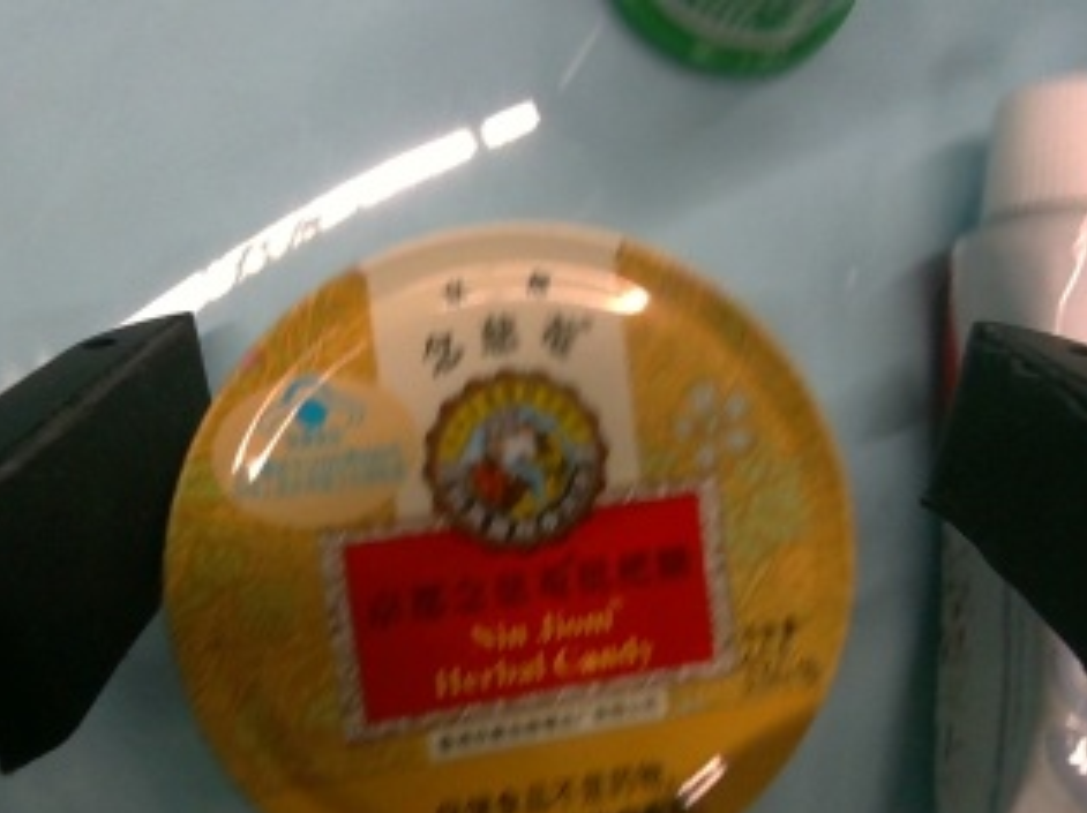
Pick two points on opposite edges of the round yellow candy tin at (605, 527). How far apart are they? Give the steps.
Actual size ≈ 6.4 cm
Edges: (171, 527), (849, 527)
Apparent size = 849 - 171 = 678 px
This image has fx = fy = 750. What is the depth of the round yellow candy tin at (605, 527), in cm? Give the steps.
Depth = focal length · actual size / apparent size = 750 · 6.4 / 678 = 7.1 cm
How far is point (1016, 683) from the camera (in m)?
0.09
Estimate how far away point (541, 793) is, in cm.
7.1
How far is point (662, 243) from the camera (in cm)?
9.9
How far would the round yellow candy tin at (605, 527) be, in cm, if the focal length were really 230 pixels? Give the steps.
Depth = focal length · actual size / apparent size = 230 · 6.4 / 678 = 2.2 cm
